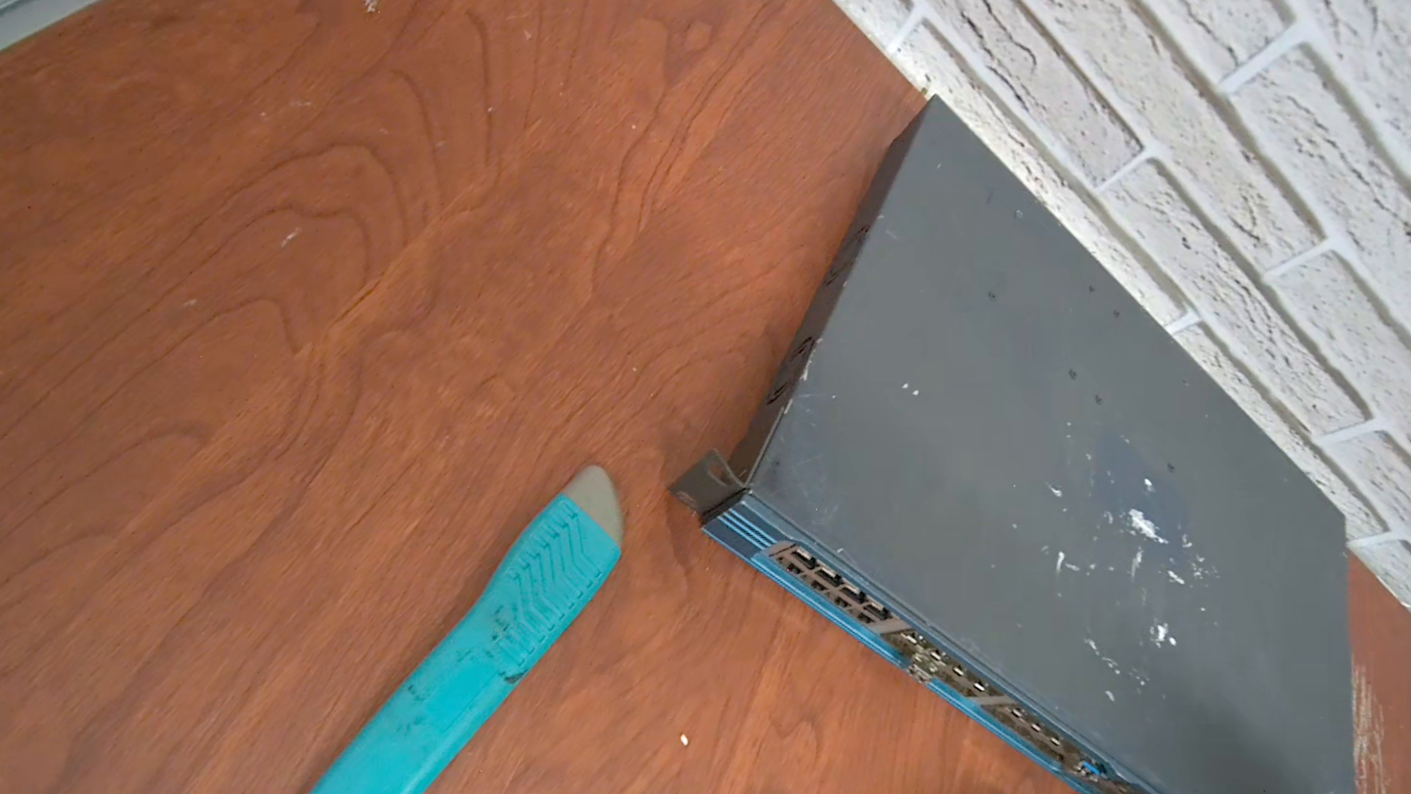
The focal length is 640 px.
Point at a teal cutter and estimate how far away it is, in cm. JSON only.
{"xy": [560, 561], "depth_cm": 24.0}
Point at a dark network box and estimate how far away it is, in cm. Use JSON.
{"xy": [998, 478], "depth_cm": 32.1}
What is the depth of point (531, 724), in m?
0.23
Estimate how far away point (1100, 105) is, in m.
0.44
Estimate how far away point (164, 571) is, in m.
0.20
